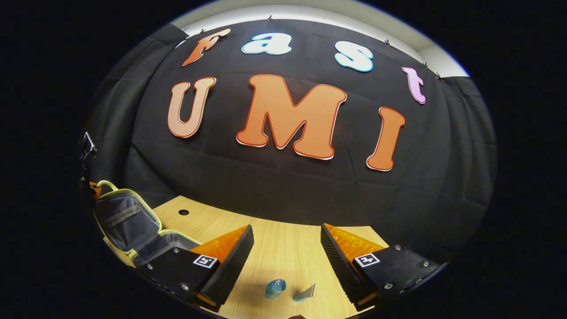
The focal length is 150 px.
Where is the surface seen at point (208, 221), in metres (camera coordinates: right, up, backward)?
(-0.330, -0.283, -0.502)

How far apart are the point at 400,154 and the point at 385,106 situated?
248 mm

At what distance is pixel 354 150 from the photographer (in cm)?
48.5

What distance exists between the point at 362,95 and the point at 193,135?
715 millimetres

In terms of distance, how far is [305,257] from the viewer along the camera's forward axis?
0.40 metres

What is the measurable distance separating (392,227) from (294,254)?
632 millimetres

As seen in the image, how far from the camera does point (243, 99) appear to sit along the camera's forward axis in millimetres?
461

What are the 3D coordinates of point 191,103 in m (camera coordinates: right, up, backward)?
(-0.406, 0.296, -0.463)

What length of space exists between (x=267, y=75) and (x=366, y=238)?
924 mm

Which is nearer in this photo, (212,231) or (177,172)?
(212,231)

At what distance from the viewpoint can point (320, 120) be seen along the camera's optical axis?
46.1 cm

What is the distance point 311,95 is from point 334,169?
12.72 inches

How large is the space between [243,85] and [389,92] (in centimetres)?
61.6

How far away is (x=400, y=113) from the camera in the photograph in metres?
0.43

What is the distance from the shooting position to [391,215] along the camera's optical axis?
0.56m

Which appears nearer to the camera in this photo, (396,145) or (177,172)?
(396,145)

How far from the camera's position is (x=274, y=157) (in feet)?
1.66

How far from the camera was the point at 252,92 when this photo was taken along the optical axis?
45.4cm

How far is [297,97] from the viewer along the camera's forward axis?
450 mm

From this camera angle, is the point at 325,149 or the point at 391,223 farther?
the point at 391,223

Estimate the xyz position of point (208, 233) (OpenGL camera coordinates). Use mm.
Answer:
(-296, -307, -426)
